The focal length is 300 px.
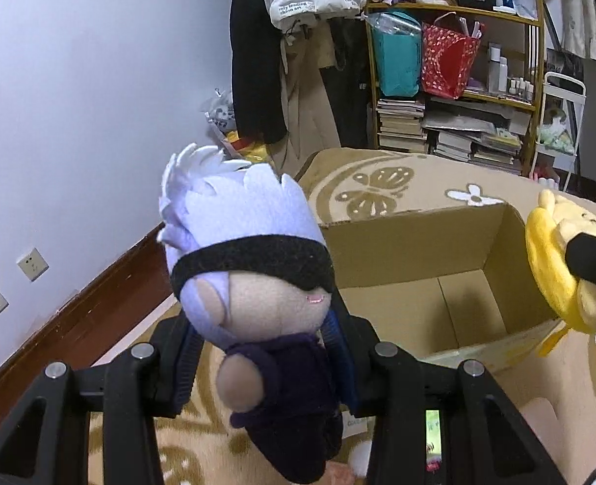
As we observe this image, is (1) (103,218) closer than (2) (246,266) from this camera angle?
No

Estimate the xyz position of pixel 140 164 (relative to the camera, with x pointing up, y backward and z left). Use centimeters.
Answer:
(27.2, -94.6, 55.9)

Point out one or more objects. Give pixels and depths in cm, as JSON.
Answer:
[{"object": "white-haired doll", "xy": [253, 282], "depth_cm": 7.4}, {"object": "cardboard box", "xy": [425, 258], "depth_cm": 32.2}]

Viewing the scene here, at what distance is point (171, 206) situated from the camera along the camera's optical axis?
0.261 feet

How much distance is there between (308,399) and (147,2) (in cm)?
119.1

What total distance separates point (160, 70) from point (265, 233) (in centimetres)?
110.3

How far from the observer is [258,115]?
102.7cm

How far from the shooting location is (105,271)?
0.946 m

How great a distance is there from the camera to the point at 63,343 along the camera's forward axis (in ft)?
2.660

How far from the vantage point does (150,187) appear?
1019 millimetres

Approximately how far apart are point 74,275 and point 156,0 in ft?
3.397

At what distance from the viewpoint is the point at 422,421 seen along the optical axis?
0.056 meters

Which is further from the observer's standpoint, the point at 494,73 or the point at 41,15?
the point at 494,73

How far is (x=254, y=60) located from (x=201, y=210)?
1037 mm

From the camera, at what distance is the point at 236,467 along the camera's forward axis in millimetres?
216

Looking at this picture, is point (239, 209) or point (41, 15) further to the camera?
point (41, 15)

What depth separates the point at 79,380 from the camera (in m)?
0.061

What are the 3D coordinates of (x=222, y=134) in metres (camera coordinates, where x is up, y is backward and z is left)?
(0.416, -1.096, 0.289)
